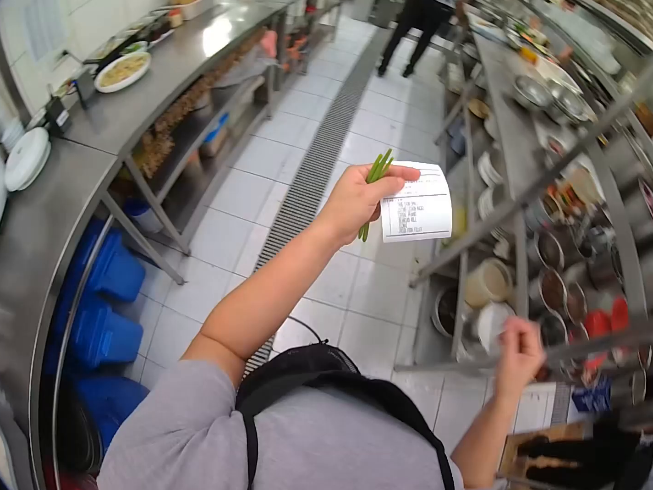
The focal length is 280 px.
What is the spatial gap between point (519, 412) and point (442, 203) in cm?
188.1

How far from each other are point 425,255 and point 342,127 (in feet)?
3.657

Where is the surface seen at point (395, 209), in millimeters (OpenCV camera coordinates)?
(76, -38, 301)

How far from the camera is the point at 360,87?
7.246 feet

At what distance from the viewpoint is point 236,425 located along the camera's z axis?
0.177m

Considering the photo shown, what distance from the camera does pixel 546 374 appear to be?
750mm

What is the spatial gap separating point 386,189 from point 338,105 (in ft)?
6.771

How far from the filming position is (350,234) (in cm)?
29.6

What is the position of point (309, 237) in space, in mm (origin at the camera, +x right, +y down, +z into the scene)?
(-18, -8, 291)

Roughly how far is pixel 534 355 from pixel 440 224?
0.212m

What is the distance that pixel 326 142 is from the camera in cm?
188.1

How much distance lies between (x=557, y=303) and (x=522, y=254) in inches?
6.77

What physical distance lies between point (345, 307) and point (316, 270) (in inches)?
44.58

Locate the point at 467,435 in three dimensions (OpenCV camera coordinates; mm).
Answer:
(202, 294, 315)

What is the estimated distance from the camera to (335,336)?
136.0 centimetres

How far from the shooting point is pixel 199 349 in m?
0.289

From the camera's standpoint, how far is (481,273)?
83.4 centimetres

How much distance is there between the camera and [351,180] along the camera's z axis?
0.289 meters
